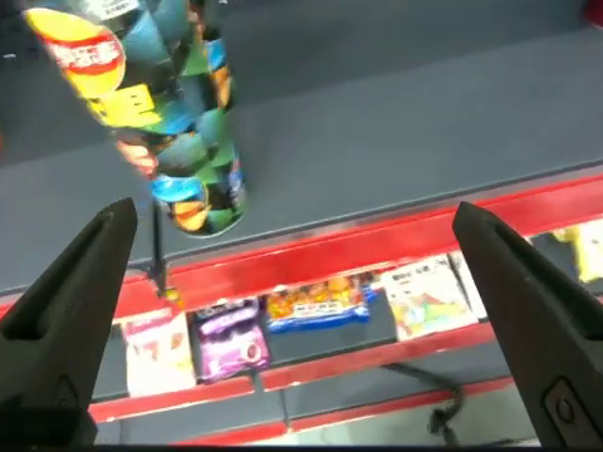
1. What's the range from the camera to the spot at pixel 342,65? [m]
~0.389 meters
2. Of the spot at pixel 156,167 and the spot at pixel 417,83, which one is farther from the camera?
The spot at pixel 417,83
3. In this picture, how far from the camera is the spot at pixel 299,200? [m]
~0.315 meters
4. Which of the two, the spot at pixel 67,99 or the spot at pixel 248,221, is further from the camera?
The spot at pixel 67,99
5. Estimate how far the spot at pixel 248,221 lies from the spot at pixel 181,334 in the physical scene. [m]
~0.425 meters
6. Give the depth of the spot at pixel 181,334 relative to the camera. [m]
~0.659 meters
